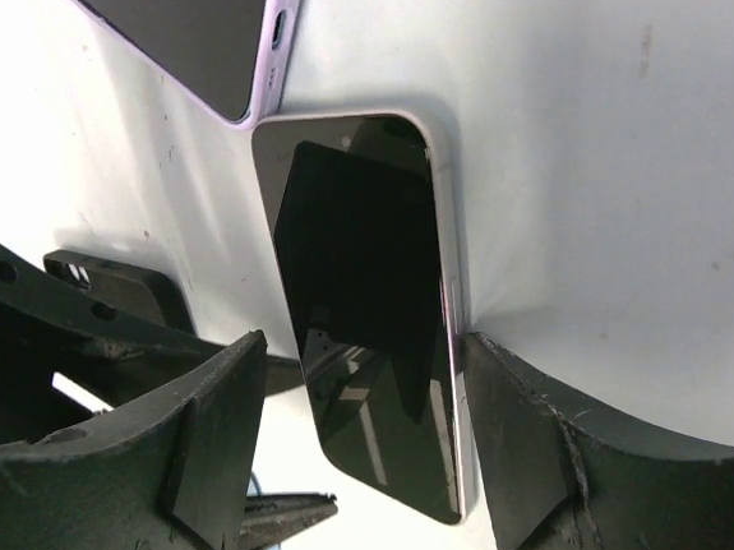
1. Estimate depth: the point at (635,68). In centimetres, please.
9.8 centimetres
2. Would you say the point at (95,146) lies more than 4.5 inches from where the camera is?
yes
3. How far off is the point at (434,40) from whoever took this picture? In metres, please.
0.122 metres
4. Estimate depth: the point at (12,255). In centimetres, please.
15.8 centimetres
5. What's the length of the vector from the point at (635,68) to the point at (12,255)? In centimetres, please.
18.0 centimetres
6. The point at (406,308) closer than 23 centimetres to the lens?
yes
